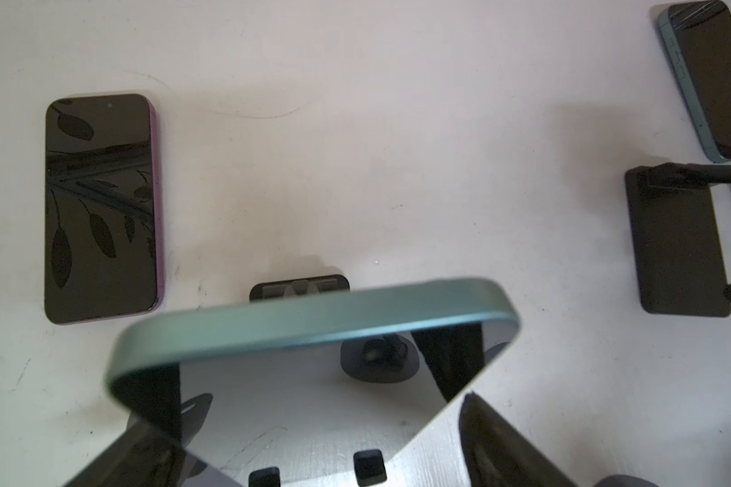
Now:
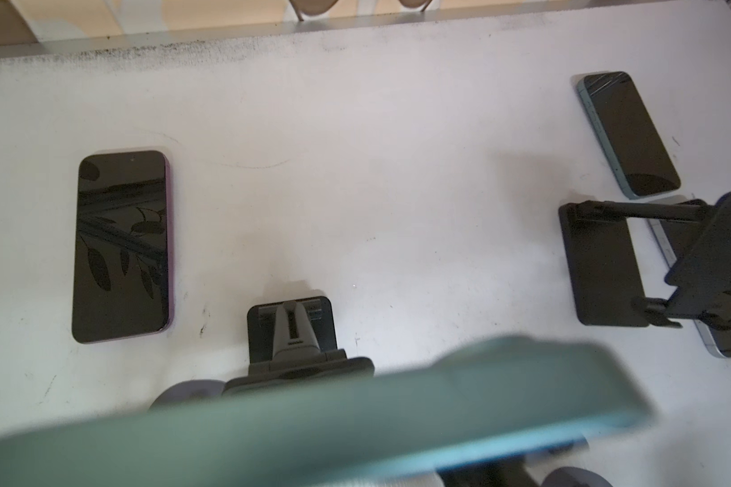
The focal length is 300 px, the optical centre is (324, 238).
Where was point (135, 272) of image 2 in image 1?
[117, 241]
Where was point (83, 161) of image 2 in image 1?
[50, 106]
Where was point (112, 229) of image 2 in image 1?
[88, 190]
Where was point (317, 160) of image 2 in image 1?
[334, 109]
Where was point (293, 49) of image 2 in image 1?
out of view
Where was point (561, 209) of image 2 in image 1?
[628, 174]
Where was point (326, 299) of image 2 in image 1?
[343, 278]
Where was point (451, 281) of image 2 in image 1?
[492, 259]
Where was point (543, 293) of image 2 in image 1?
[601, 275]
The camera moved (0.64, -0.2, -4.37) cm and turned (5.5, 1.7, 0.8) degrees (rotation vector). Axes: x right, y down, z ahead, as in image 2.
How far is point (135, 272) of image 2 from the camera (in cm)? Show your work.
Same point in image 1: (117, 241)
Lens distortion: small
With the camera's turn undone = (117, 241) rotated by (-5.5, -1.7, -0.8) degrees = (103, 273)
Parallax in x = 103 - 135 = -32 px
Pixels from centre = 103 - 324 = -221 px
Depth = (focal length * move right - pixels from centre * move ahead) / parallax = (300 * 0.64 - (-221) * (-4.37)) / (-32) = (192 - 965.77) / (-32) = -773.77 / (-32) = 24.2 cm
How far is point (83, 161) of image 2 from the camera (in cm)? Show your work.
Same point in image 1: (50, 106)
Lens distortion: small, but non-square pixels can throw off triangulation
Depth ≈ 25.7 cm
